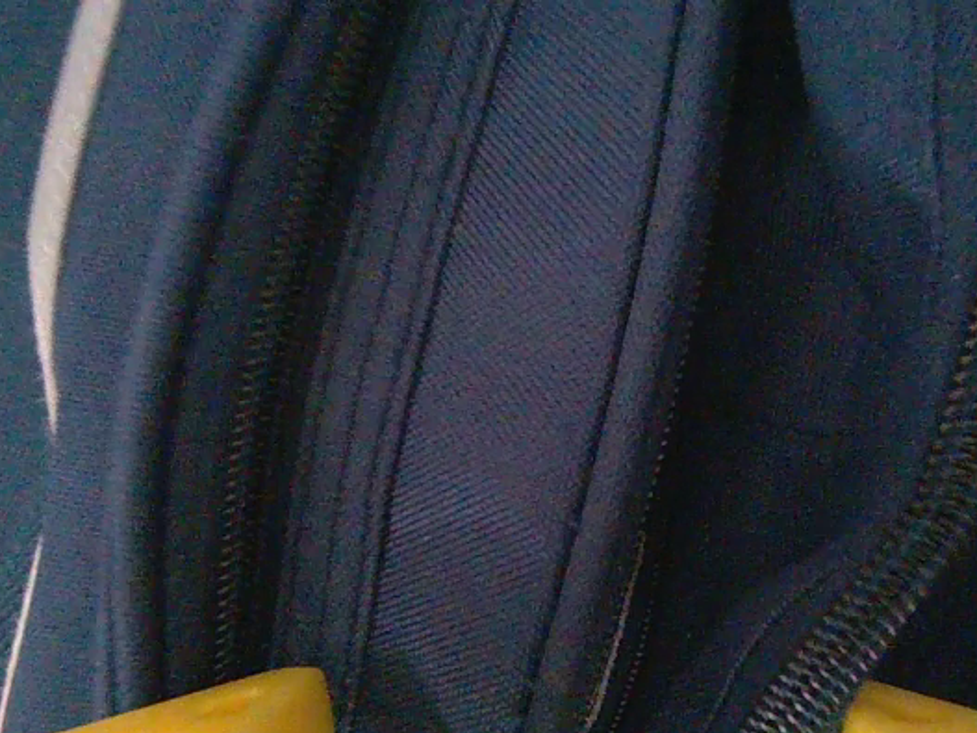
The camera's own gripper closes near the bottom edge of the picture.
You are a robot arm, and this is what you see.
From the end effector fingertips to the bag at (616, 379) it is 4 cm.
Horizontally, the zipper at (809, 694) is offset from the gripper to the right.
In the wrist view, the vertical jog that puts the tool tip in line with the zipper at (809, 694) is 2 cm up.
